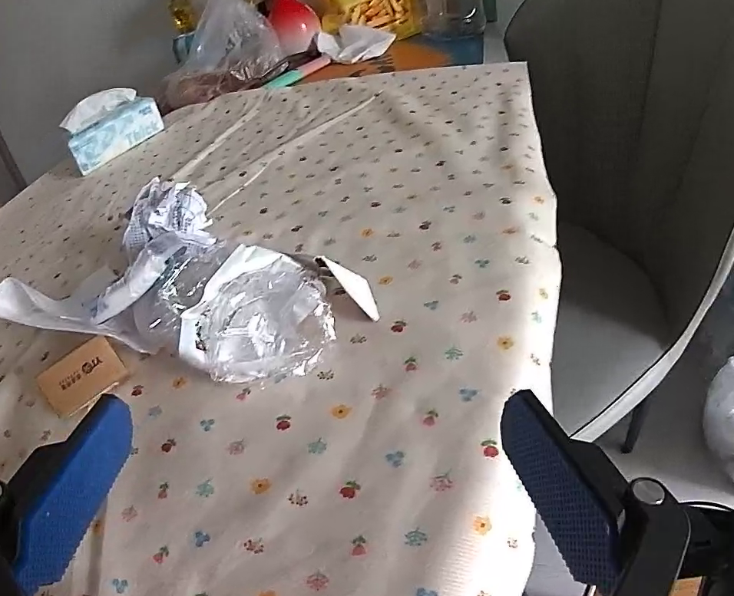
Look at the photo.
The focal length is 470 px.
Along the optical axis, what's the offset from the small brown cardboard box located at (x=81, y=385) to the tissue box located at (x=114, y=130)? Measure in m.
0.342

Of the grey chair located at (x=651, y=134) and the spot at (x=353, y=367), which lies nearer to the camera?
spot at (x=353, y=367)

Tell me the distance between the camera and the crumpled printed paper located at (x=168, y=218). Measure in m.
0.291

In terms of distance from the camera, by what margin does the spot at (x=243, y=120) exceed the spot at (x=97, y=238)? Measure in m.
0.172

